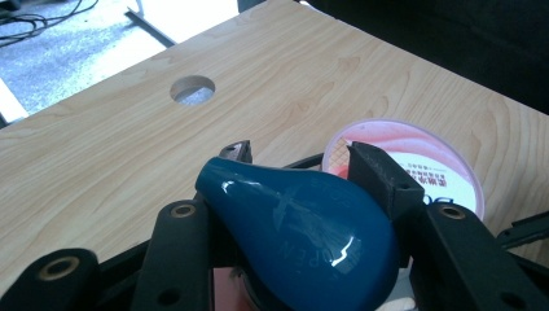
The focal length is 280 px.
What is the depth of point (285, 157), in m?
0.264
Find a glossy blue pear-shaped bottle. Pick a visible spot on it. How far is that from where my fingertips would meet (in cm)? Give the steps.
Where the fingertips would meet: at (298, 174), depth ≈ 11.4 cm
Glossy blue pear-shaped bottle: at (307, 223), depth ≈ 7.3 cm
Ahead = object depth - fingertip depth = 7.3 - 11.4 = -4.1 cm
Right of the fingertips ≈ -0.1 cm
Down from the fingertips ≈ 1.0 cm
Total distance = sqrt(ahead^2 + right^2 + down^2) = sqrt((-4.1)^2 + (-0.1)^2 + 1.0^2) = 4.2 cm
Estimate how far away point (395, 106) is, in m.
0.314
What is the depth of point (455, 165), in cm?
17.6
